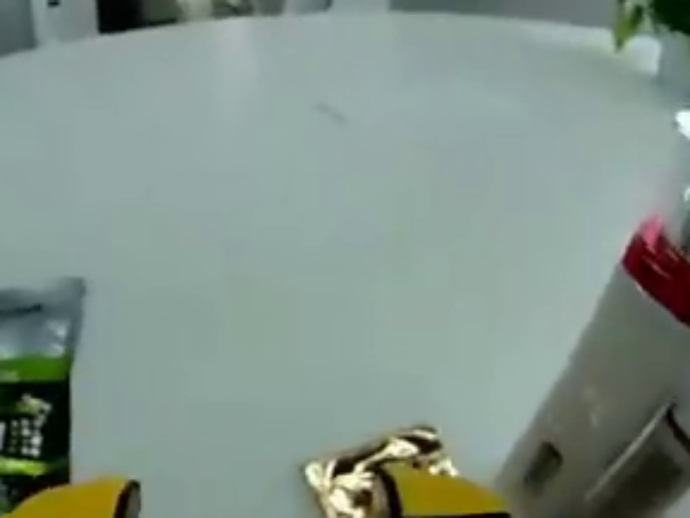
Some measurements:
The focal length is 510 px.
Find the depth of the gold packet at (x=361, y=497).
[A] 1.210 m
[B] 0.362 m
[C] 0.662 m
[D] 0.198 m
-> D
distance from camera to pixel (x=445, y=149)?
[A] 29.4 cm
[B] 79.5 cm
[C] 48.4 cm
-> C
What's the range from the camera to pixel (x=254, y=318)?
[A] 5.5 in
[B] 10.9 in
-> B
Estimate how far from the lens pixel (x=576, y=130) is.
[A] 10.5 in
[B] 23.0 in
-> B
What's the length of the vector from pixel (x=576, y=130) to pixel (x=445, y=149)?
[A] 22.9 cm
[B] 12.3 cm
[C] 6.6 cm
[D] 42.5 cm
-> A
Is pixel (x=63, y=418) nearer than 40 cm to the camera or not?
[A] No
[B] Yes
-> B
